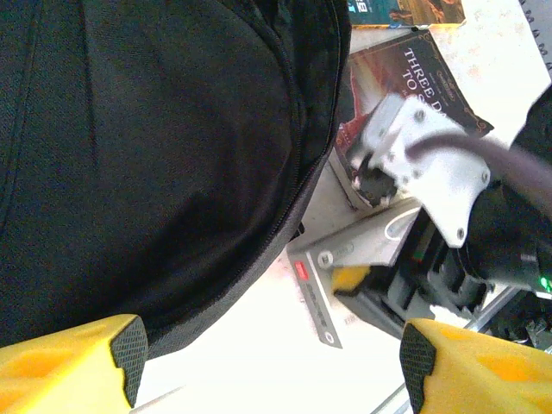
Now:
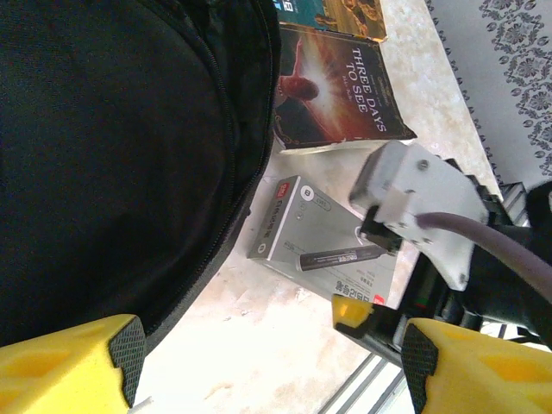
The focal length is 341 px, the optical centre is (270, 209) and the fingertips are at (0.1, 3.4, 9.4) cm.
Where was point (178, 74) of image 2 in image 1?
[247, 62]
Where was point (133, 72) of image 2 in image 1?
[206, 57]
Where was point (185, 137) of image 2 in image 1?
[253, 123]
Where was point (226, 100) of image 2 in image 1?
[293, 87]
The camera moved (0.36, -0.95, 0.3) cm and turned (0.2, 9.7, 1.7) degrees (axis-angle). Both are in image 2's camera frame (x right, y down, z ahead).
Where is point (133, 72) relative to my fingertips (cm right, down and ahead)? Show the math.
Match in image 1: (206, 57)
Lens distortion: small, but there's too little parallax to triangulate reliably
Depth by eye ≈ 22.2 cm
Right of the camera ≈ -9.0 cm
Down from the camera ≈ -9.1 cm
From the fingertips = (right, down, depth) − fingertips = (-9.0, -9.1, 22.2) − (0.1, 3.4, 9.4) = (-9.1, -12.5, 12.8) cm
Would closing now pinch that exact spot? no
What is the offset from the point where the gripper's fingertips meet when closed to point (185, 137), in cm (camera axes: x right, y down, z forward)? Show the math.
Match in image 1: (253, 123)
Lens distortion: small
Without the rotation = (253, 123) rotated by (-0.2, -9.7, -1.7) degrees = (191, 124)
Disparity in y = 124 − 137 = -13 px
Pixels from centre = 124 − 209 = -85 px
Depth = (focal length × move down − pixels from centre × move ahead) / disparity = (341 × (-0.95) − (-85) × 0.3) / (-13) = (-323.95 − (-25.5)) / (-13) = -298.45 / (-13) = 23.0 cm
Right of the camera = (x − centre x) × depth / focal length = (185 − 270) × 23.0 / 341 = -5.7 cm
Down from the camera = (y − centre y) × depth / focal length = (137 − 209) × 23.0 / 341 = -4.9 cm
From the fingertips = (right, down, depth) − fingertips = (-5.7, -4.9, 23.0) − (0.1, 3.4, 9.4) = (-5.8, -8.3, 13.6) cm
Would closing now pinch that exact spot? no
